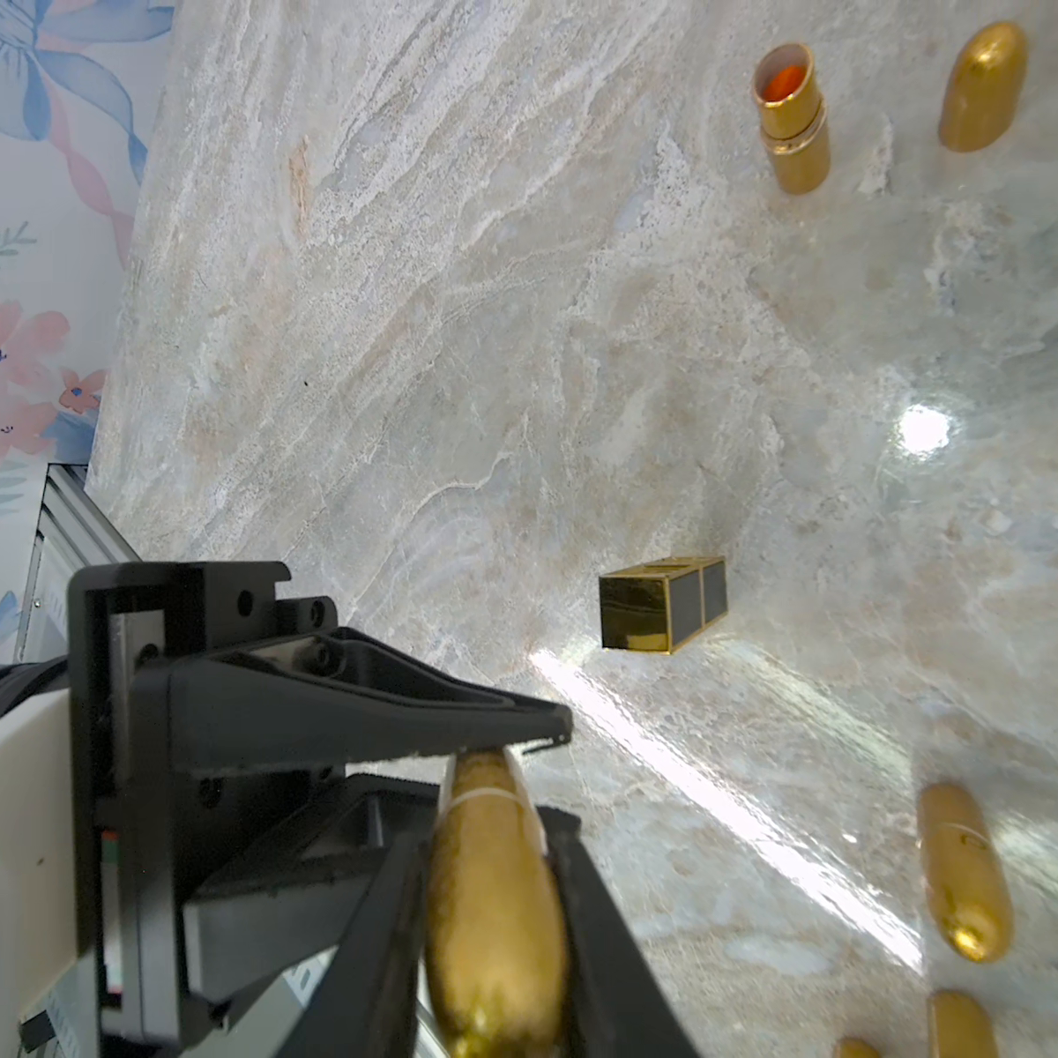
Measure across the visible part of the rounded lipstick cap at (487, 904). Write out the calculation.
Actual size ≈ 1.7 cm
Edge pixels: (425, 906), (559, 903)
Apparent size = sqrt((559 - 425)^2 + (906 - 903)^2) = 134 px
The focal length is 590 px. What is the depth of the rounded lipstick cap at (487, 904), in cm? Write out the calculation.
Distance = focal length * actual size / apparent size = 590 * 1.7 / 134 = 7.5 cm
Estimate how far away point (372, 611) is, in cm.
35.2
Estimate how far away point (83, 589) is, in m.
0.122
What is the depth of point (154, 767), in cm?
11.4
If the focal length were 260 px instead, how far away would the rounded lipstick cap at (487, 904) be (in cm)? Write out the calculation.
Distance = focal length * actual size / apparent size = 260 * 1.7 / 134 = 3.3 cm
